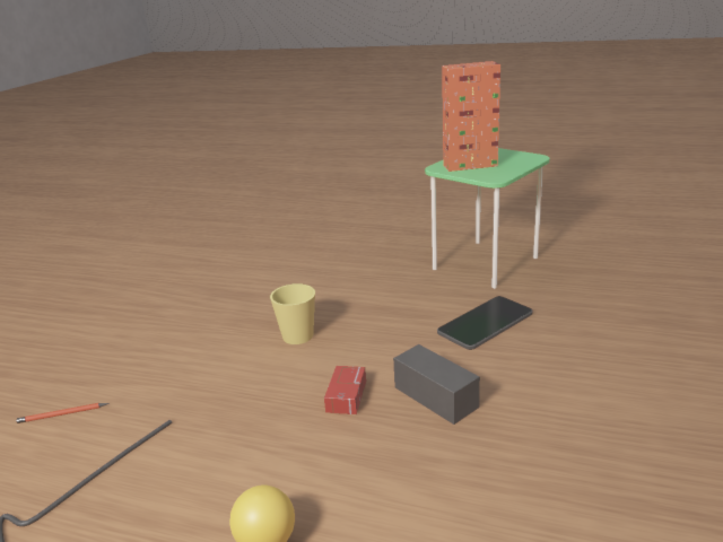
Q: Looking at this photo, what's the depth of the box near (437, 383)?
A. 0.83 metres
B. 1.17 metres
A: A. 0.83 metres
Q: Which is closer to where the photo was taken from, the spot at pixel (520, 288) or the spot at pixel (576, 437)?
A. the spot at pixel (520, 288)
B. the spot at pixel (576, 437)
A: B. the spot at pixel (576, 437)
Q: Which one is less deep in the scene, the spot at pixel (357, 394) or the cup near (295, 315)?
A. the spot at pixel (357, 394)
B. the cup near (295, 315)
A: A. the spot at pixel (357, 394)
Q: How far is the spot at pixel (359, 287) from me, looking through this camera?
A. 0.27 metres
B. 1.19 metres
C. 0.57 metres
A: B. 1.19 metres
Q: Between the spot at pixel (452, 337) and the spot at pixel (252, 287), which is further from where the shot was taken?
A. the spot at pixel (452, 337)
B. the spot at pixel (252, 287)
A: B. the spot at pixel (252, 287)
Q: please estimate depth for the spot at pixel (554, 324)
A. 0.72 metres
B. 1.03 metres
A: B. 1.03 metres
